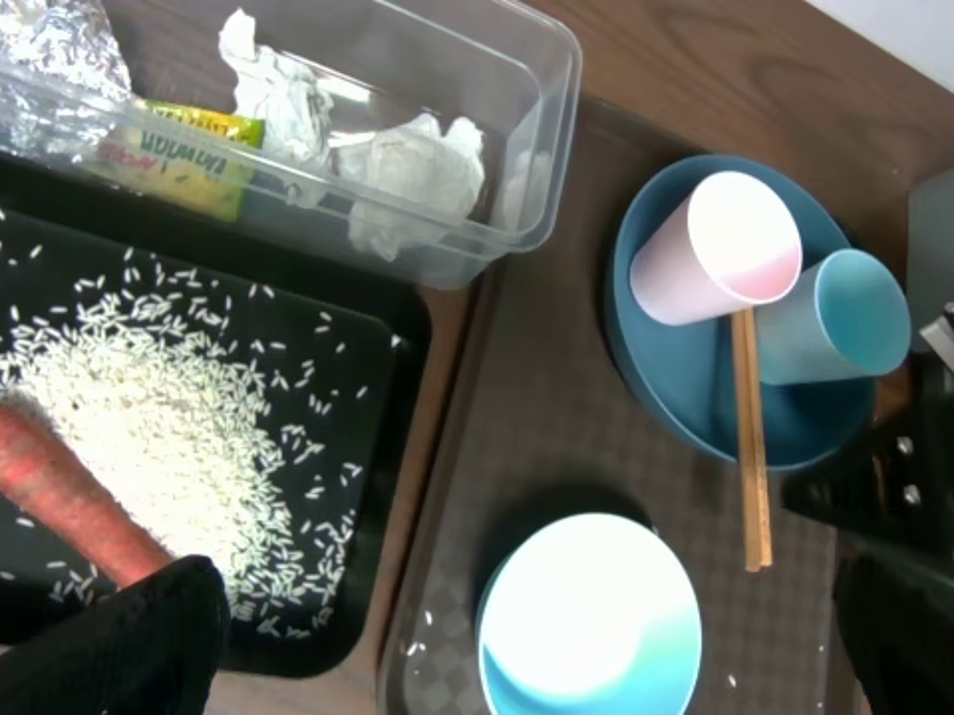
If the chopstick near (758,557) slid a bit rightward in the camera's view, would the room between it and the gripper become larger or smaller?
[A] smaller [B] larger
[B] larger

Which side of the photo is the black tray near (82,219) not on, right or left?
[A] right [B] left
[A] right

